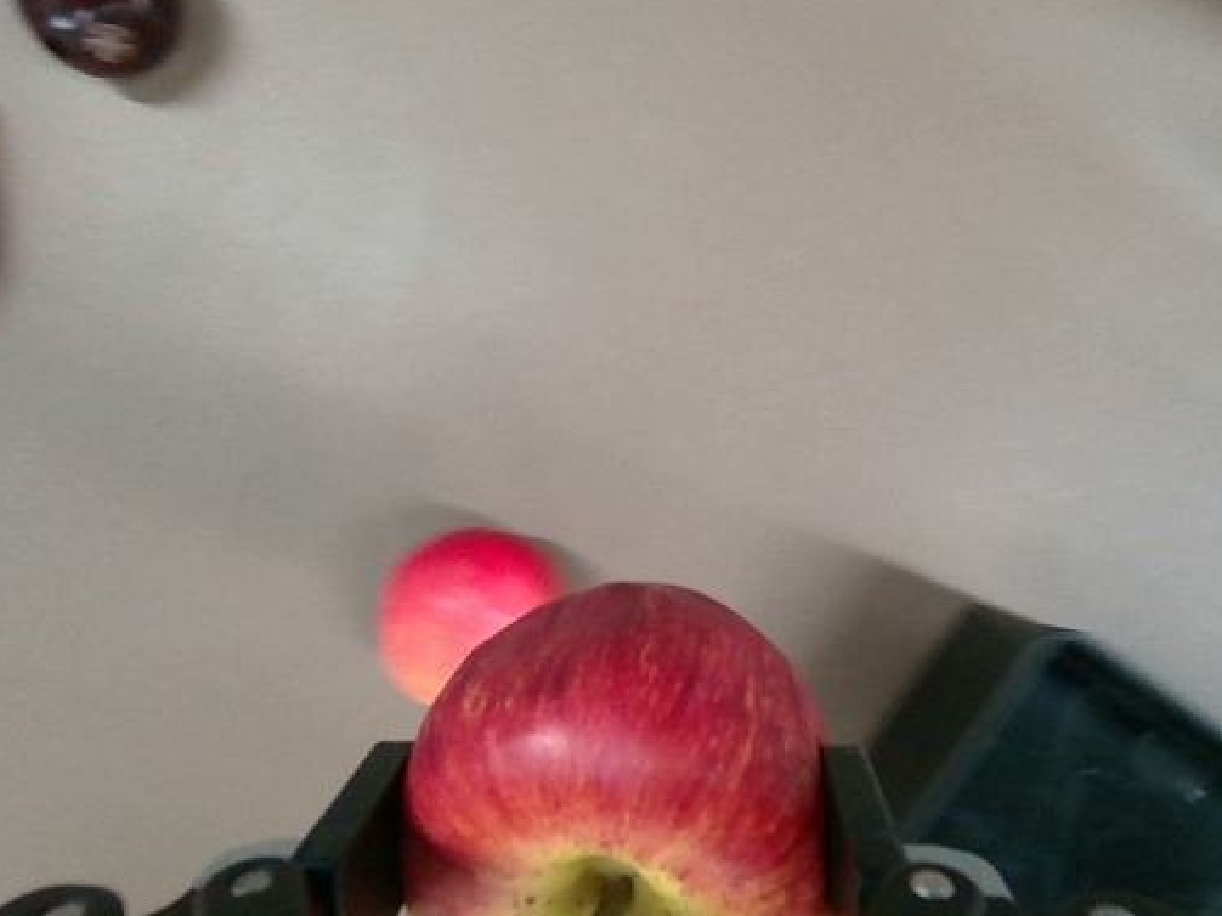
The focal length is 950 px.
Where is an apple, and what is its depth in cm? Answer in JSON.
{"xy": [615, 795], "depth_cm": 12.9}
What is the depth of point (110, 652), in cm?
43.8
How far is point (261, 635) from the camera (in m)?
0.44
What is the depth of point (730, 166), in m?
0.42
